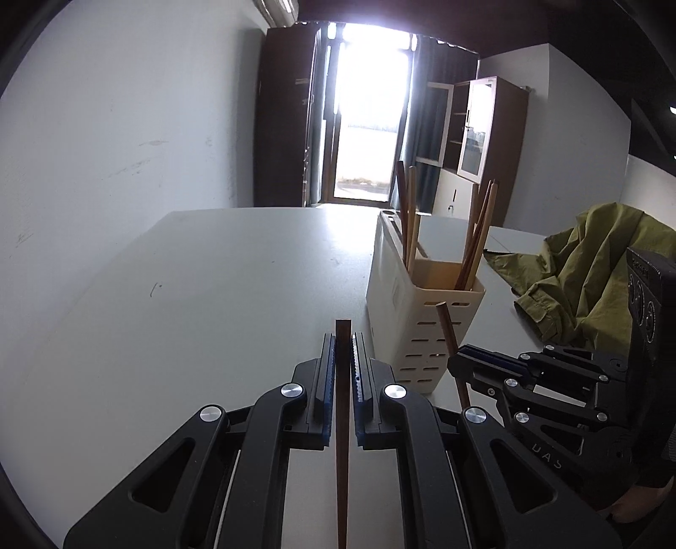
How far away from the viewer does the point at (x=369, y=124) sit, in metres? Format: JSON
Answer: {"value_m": 2.71}
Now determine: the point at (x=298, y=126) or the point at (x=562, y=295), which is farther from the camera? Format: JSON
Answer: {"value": "point at (x=298, y=126)"}
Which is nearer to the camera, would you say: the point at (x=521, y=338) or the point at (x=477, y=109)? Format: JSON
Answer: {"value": "point at (x=521, y=338)"}
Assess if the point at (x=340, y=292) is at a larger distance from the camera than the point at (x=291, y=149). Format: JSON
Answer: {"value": false}
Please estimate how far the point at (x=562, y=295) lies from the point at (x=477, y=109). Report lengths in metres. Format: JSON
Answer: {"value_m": 2.28}
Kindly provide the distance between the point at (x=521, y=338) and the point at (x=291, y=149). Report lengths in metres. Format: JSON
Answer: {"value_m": 2.08}
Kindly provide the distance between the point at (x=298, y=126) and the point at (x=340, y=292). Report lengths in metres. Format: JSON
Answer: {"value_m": 1.88}
